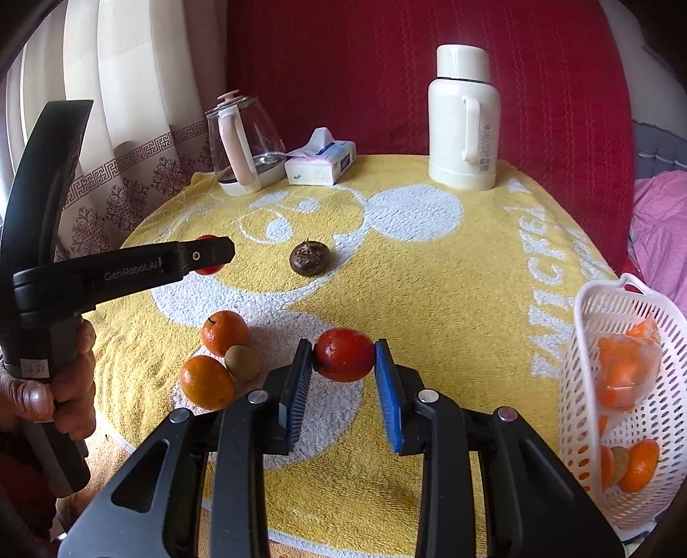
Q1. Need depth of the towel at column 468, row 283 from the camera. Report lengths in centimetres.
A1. 22.8

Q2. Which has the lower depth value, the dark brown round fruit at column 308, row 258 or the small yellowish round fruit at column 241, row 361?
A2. small yellowish round fruit

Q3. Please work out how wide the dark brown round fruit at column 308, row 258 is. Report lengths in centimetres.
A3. 3.9

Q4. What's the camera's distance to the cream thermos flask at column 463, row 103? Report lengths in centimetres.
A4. 28.8

